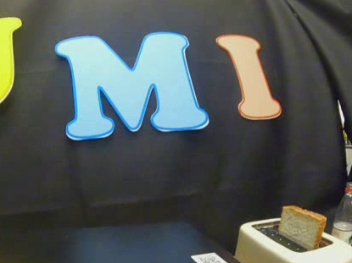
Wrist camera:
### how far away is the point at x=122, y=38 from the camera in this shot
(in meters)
The estimated depth of the point at x=122, y=38 from the camera is 0.715m.

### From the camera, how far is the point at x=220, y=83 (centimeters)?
The point at x=220, y=83 sits 78.2cm from the camera.

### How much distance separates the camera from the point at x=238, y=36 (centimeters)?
From the viewpoint of this photo, the point at x=238, y=36 is 85.1cm away.

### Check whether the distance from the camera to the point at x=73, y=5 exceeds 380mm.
Yep

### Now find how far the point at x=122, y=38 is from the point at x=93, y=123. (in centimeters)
Between the point at x=93, y=123 and the point at x=122, y=38, the distance is 28.7cm.

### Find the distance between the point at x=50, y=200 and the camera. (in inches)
Looking through the camera, the point at x=50, y=200 is about 22.5in away.

